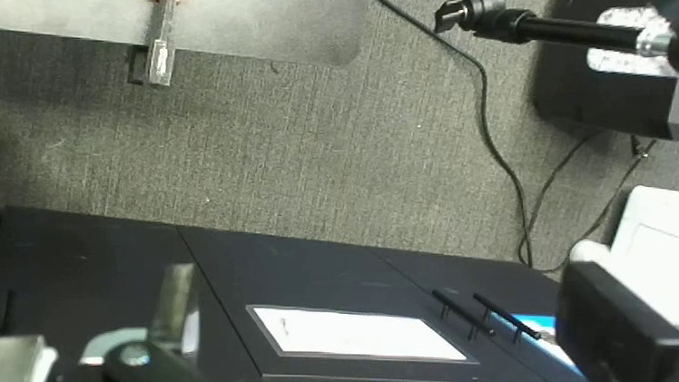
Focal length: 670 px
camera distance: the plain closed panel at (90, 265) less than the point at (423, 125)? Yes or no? yes
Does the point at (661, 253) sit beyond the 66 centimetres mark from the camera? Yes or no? yes
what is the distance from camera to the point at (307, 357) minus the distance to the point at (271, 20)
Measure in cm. 19.9 centimetres
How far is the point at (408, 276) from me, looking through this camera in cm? 116.5 centimetres
